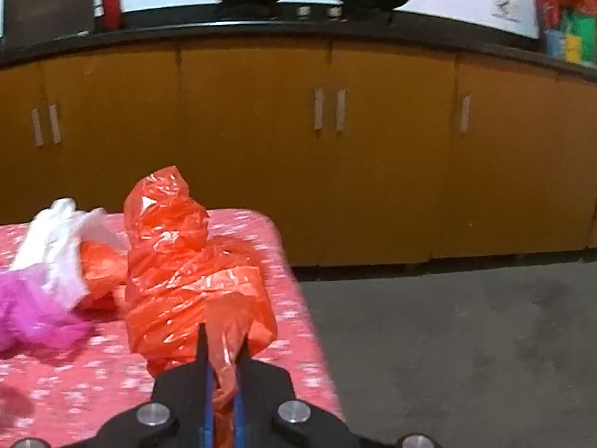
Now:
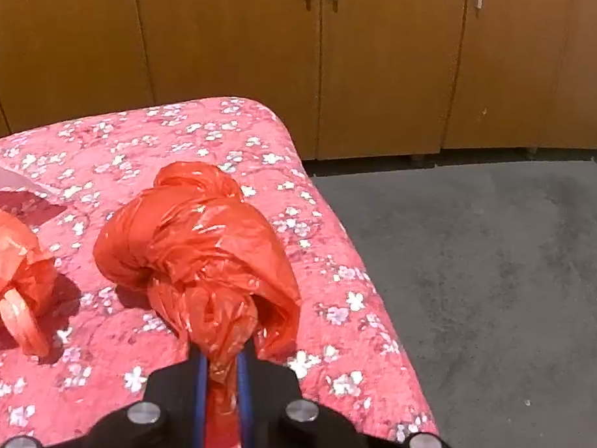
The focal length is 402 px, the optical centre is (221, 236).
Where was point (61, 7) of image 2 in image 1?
[121, 117]
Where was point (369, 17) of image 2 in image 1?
[369, 144]
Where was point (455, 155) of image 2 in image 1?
[447, 264]
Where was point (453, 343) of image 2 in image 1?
[423, 418]
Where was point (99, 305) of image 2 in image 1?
hidden
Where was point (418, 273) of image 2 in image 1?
[398, 362]
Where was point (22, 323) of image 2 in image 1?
[122, 301]
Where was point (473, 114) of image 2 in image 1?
[461, 226]
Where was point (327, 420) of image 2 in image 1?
on the gripper
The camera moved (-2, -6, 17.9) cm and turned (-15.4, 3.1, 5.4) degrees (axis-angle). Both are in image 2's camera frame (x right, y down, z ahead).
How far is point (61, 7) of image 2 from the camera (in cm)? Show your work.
Same point in image 1: (121, 117)
Lens distortion: too large to triangulate
Depth ≈ 70.3 cm
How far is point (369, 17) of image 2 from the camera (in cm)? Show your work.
Same point in image 1: (369, 144)
Lens distortion: too large to triangulate
Depth ≈ 76.1 cm
